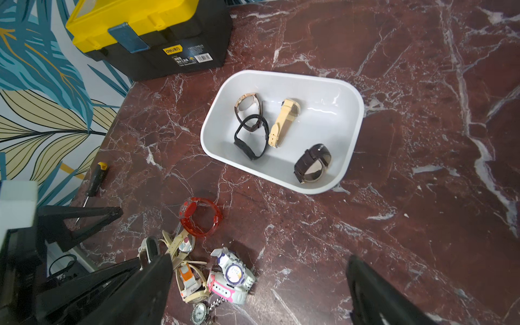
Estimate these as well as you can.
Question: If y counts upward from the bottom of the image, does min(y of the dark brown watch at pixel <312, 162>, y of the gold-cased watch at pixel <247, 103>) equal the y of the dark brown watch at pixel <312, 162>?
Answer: Yes

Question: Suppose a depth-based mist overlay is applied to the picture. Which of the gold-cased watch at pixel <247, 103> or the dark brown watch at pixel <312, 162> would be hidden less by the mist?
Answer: The dark brown watch

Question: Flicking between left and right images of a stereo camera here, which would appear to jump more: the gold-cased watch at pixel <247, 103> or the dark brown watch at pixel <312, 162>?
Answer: The dark brown watch

